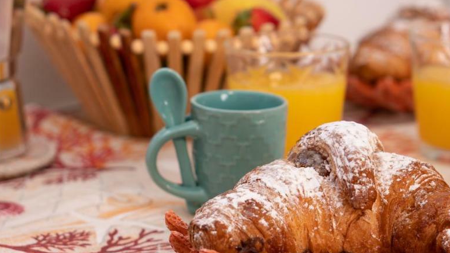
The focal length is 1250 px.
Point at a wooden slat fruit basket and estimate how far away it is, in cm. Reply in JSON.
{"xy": [138, 60], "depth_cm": 90.9}
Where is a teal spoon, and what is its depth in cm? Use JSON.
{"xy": [173, 113], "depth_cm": 75.4}
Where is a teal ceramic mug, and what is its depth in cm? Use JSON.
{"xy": [214, 135], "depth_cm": 74.4}
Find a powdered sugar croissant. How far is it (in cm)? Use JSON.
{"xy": [339, 207], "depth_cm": 65.4}
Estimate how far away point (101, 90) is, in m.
0.946
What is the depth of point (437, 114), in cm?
90.2
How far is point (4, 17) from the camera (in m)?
0.846
